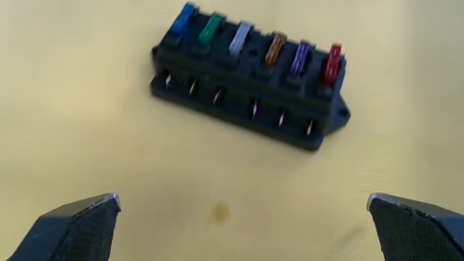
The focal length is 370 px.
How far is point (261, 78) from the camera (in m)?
0.172
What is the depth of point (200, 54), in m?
0.173
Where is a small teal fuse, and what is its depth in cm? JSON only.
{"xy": [180, 24], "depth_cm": 18.0}
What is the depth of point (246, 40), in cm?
17.9
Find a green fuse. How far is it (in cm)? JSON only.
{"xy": [207, 34], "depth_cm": 17.5}
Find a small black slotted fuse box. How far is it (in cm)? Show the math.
Position in the image: (271, 85)
Edges: (239, 124), (265, 33)
Apparent size = sqrt((265 - 239)^2 + (124 - 33)^2) = 95 px
True size ≈ 4.8 cm
Distance from the camera = focal length * true size / apparent size = 370 * 4.8 / 95 = 18.7 cm
